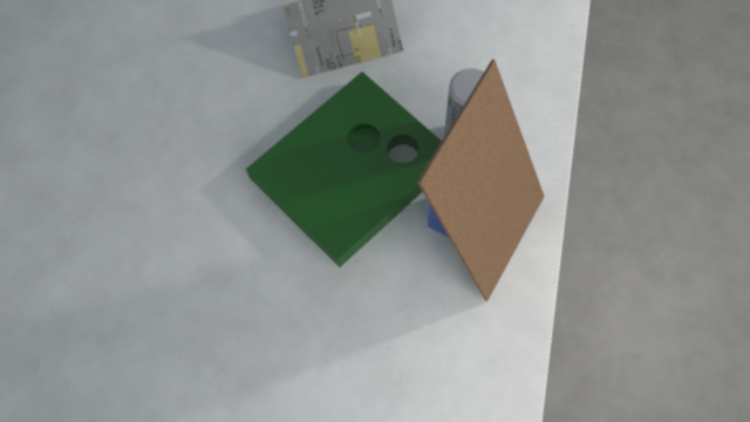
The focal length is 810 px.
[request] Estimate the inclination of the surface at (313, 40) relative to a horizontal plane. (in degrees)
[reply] Approx. 40 deg
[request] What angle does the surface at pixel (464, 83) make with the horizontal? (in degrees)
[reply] Approx. 0 deg
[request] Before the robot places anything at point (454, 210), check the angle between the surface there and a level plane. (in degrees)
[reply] Approx. 68 deg
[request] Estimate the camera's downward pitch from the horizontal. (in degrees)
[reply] Approx. 67 deg
